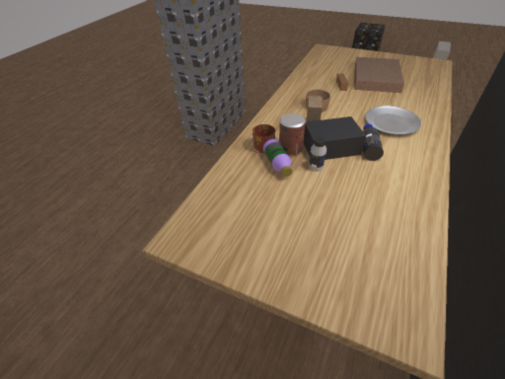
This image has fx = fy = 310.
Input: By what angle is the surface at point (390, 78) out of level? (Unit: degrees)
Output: around 2 deg
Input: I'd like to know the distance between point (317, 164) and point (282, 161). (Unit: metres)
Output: around 0.101 m
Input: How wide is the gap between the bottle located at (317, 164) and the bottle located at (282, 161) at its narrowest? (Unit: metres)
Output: around 0.056 m
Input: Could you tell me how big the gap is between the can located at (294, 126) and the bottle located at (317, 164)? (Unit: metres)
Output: around 0.052 m
